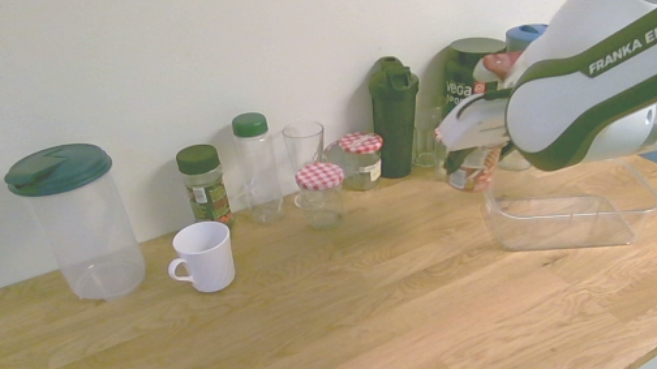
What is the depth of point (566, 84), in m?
0.428
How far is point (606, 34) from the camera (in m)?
0.482
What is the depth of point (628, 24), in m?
0.467
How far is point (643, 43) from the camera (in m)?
0.372
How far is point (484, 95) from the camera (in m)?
0.574
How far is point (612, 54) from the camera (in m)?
0.392
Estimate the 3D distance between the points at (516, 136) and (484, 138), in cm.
17.1
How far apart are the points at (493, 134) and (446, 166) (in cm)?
11.7
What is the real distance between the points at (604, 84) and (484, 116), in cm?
19.5
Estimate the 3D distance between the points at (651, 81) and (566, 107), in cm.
6.9
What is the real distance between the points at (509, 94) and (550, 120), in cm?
16.1
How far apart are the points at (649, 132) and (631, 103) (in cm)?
10.1
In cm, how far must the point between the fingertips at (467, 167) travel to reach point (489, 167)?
3.4
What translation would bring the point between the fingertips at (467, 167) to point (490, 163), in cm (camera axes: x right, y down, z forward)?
3.4, -0.5, -0.3
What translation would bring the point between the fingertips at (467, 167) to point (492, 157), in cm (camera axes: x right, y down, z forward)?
3.5, -1.4, -0.9
